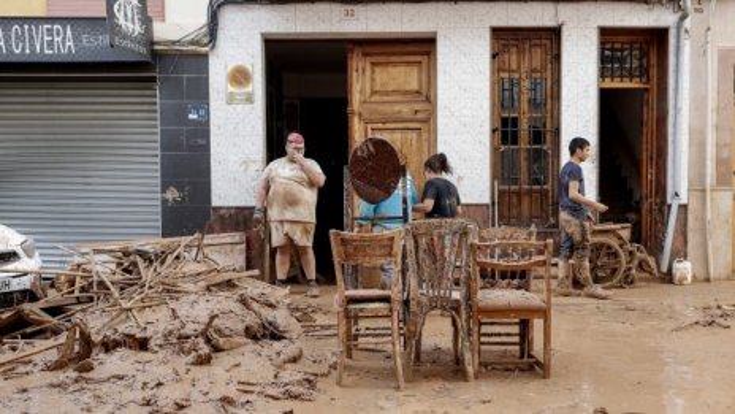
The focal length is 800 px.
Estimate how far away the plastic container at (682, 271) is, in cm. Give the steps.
Opposite edges: (681, 258), (681, 285)
Actual span ≈ 35.3 cm
Apparent span = 285 - 258 = 27 px
Distance from the camera = focal length × actual span / apparent span = 800 × 35.3 / 27 = 1045.9 cm
